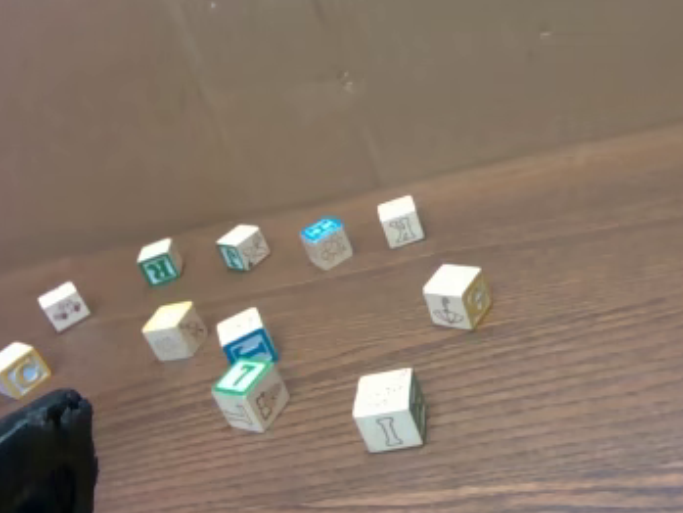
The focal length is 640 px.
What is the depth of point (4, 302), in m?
0.678
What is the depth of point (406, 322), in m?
0.438
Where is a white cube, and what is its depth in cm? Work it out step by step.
Location: (388, 408)
Opposite edges: (382, 372), (396, 449)
Apparent size = sqrt((396 - 382)^2 + (449 - 372)^2) = 78 px
Real size: about 4.0 cm
Depth = focal length * real size / apparent size = 640 * 4.0 / 78 = 32.8 cm
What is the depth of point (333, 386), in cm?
39.8
